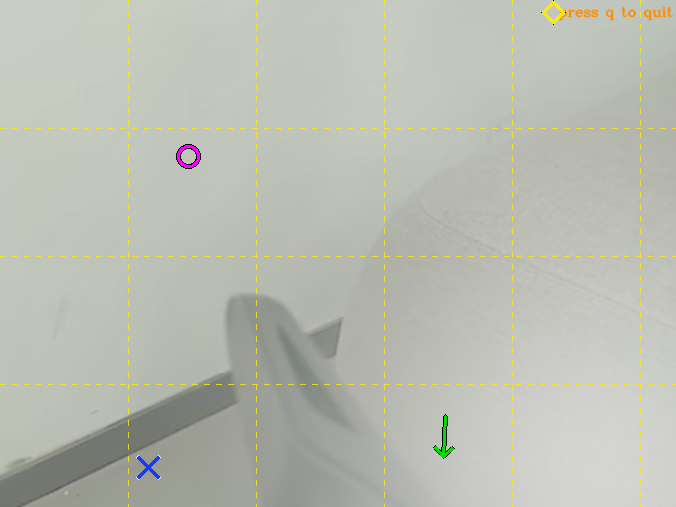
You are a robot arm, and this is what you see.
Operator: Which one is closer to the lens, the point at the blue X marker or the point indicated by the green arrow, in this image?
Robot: the point indicated by the green arrow
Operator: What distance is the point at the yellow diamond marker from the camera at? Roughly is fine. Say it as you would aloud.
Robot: one thousand thirty-seven millimetres
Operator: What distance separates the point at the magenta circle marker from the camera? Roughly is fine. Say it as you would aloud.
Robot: seven hundred sixty-seven millimetres
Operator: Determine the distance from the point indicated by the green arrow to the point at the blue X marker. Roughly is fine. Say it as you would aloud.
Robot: three hundred fifty-one millimetres
